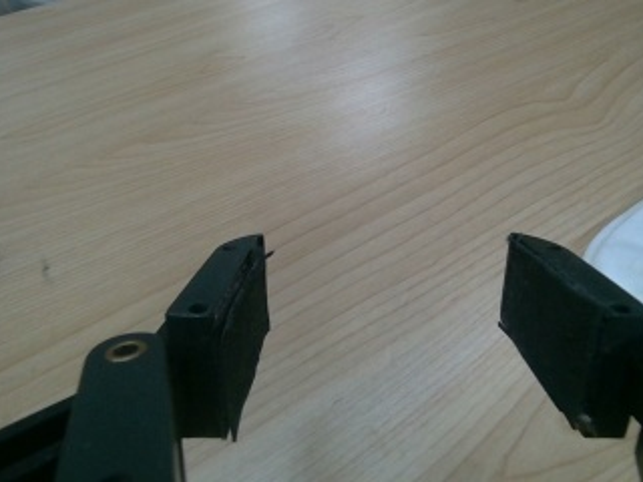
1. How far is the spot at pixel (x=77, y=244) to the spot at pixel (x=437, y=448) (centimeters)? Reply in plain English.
The actual distance between the spot at pixel (x=77, y=244) and the spot at pixel (x=437, y=448) is close to 18.2cm.
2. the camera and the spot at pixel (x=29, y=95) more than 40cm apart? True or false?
false
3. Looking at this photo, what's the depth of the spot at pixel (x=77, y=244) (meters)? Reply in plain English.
Measured from the camera, the spot at pixel (x=77, y=244) is 0.211m away.
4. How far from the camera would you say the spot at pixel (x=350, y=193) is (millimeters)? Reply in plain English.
The spot at pixel (x=350, y=193) is at a depth of 216mm.
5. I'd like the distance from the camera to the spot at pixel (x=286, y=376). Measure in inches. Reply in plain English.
The spot at pixel (x=286, y=376) has a depth from the camera of 6.4in.
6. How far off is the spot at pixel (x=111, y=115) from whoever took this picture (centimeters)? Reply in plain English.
From where the picture was taken, the spot at pixel (x=111, y=115) is about 27.2cm away.
